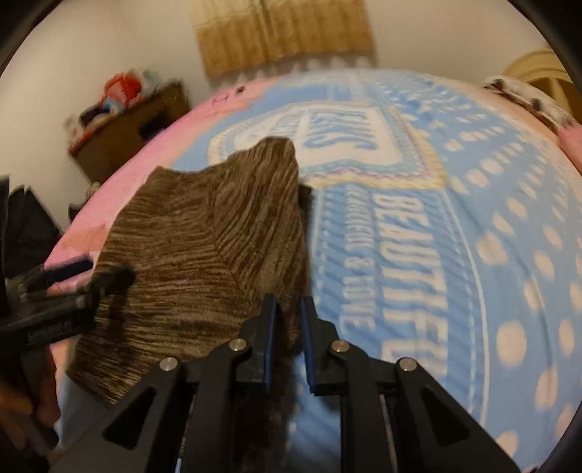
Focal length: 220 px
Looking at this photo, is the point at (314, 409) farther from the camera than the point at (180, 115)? no
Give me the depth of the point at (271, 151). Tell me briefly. 181mm from the camera.
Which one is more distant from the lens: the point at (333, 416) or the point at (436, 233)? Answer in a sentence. The point at (436, 233) is further away.
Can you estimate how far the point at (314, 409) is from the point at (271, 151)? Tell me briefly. Best guess: 189mm.
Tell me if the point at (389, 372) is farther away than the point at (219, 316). no
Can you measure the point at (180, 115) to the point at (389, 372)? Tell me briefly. Approximately 2278mm.
